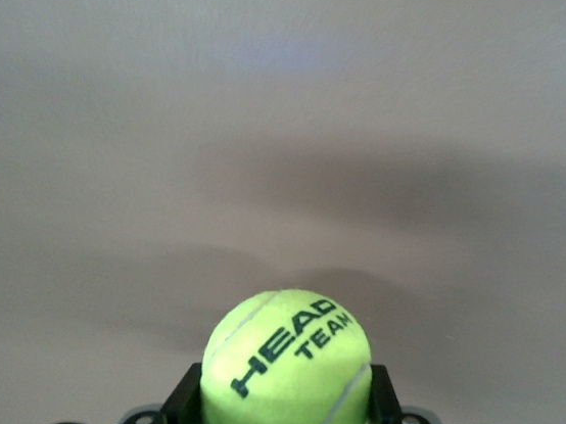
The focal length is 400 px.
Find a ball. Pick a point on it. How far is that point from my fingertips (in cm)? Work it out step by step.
Where the fingertips would meet: pixel (291, 383), depth ≈ 16.4 cm
Ball: pixel (285, 382), depth ≈ 12.2 cm
Ahead = object depth − fingertip depth = 12.2 − 16.4 = -4.2 cm
Right of the fingertips ≈ 0.1 cm
Down from the fingertips ≈ -1.6 cm
Straight-line distance = √(ahead² + right² + down²) = √((-4.2)² + 0.1² + (-1.6)²) = 4.5 cm
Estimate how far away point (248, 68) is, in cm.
15.4
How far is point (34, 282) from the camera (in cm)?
18.8
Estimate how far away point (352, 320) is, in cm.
14.7
